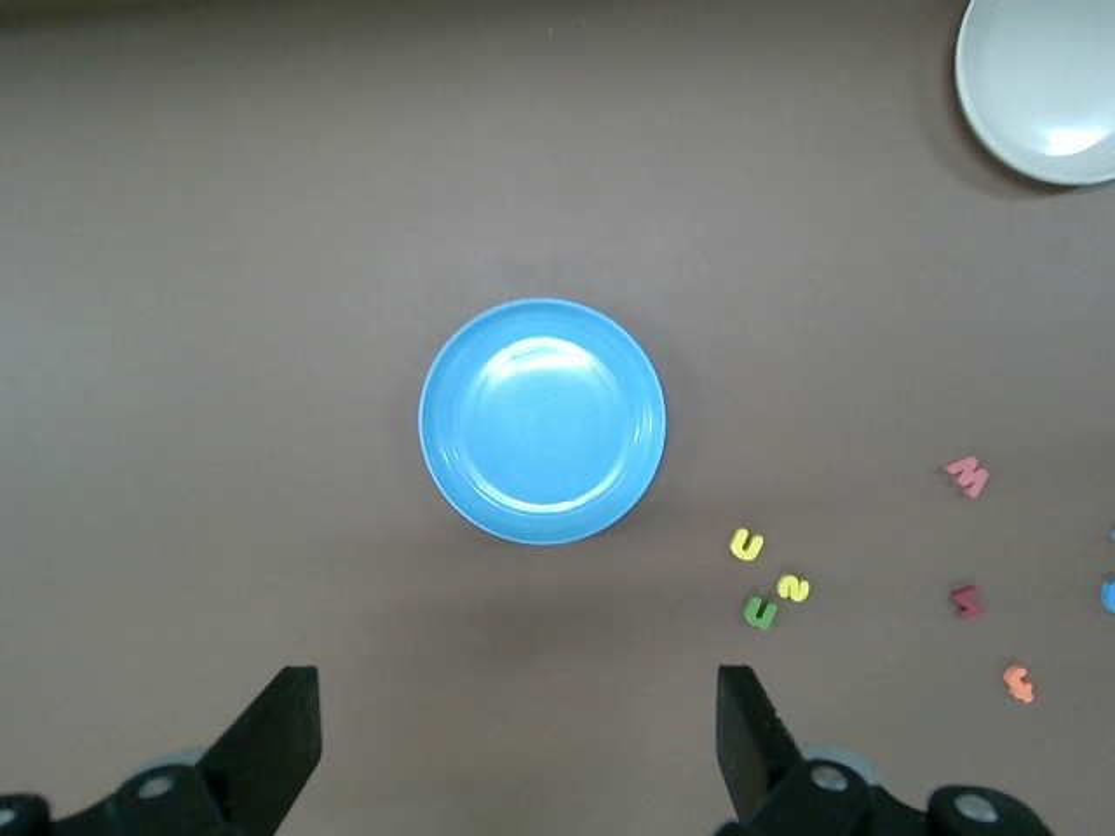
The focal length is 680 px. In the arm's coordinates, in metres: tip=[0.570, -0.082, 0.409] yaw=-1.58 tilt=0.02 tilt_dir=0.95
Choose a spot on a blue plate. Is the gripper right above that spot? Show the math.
Blue plate: pixel (544, 408)
Going straight down, the gripper lands at: (558, 462)
Error right in the image: about -0.010 m
Error up in the image: about 0.045 m
Image right, in the arm's axes = (cos(yaw), sin(yaw)) = (cos(-1.58), sin(-1.58)) = (-0.009, -1.000)
Image up, in the arm's axes = (-sin(yaw), cos(yaw)) = (1.000, -0.009)
Move = error right * image right + error up * image up = -0.010 * (-0.009, -1.000) + 0.045 * (1.000, -0.009) = (0.045, 0.010) m
Target = tip + move = (0.570, -0.082) + (0.045, 0.010) = (0.615, -0.072) m
Length of the move = sqrt(0.045^2 + 0.010^2) = 0.046 m
Lined up (within 0.02 m)? 0.046 >= 0.02, so no
